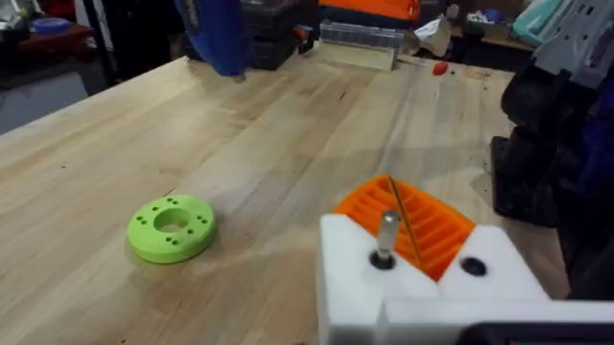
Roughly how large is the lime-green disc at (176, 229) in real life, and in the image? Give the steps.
Actual size: about 8.7 cm
Edge pixels: (128, 229), (215, 229)
Size in pixels = 215 - 128 = 87 px
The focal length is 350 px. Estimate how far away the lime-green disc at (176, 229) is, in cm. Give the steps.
Distance from the camera = focal length * actual size / size in pixels = 350 * 8.7 / 87 = 35.0 cm
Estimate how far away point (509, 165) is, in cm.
46.2
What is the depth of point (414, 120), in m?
0.631
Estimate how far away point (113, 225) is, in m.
0.389
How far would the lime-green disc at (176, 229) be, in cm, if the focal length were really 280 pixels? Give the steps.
Distance from the camera = focal length * actual size / size in pixels = 280 * 8.7 / 87 = 28.0 cm
